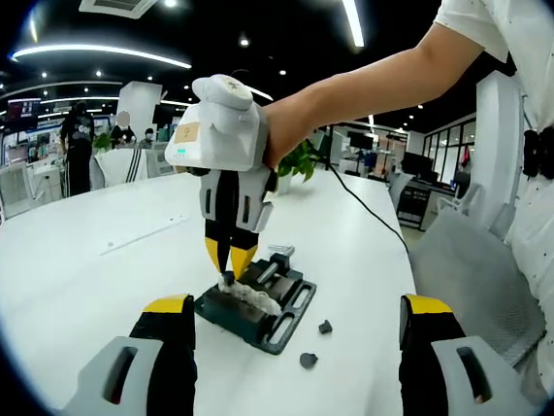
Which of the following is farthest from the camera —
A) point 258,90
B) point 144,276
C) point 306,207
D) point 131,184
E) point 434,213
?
point 258,90

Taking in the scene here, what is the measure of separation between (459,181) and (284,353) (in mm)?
3230

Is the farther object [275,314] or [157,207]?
[157,207]

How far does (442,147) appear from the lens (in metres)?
4.172

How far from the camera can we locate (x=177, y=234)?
0.446 m

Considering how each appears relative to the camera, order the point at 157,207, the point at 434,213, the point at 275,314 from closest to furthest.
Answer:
the point at 275,314
the point at 157,207
the point at 434,213

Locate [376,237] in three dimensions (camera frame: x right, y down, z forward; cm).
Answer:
(28.5, 8.5, 53.7)

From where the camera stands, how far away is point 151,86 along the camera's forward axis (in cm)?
439.9

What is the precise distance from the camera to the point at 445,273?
27.3 cm

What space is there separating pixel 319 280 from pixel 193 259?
238 millimetres

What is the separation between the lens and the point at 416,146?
5.439 metres

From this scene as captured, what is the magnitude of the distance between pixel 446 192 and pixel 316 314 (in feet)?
10.119

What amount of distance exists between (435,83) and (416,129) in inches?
283.71

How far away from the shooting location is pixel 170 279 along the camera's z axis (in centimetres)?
29.5

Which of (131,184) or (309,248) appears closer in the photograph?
(309,248)

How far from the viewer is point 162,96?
497.1cm

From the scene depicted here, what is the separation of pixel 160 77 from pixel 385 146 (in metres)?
7.063

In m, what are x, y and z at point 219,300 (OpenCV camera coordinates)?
(-0.069, 0.108, 0.217)

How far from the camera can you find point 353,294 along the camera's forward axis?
0.994ft

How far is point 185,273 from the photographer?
31.8 cm

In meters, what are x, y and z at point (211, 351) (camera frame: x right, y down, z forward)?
(-0.078, 0.162, 0.186)

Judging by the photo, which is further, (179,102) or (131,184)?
(179,102)

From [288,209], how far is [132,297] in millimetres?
552
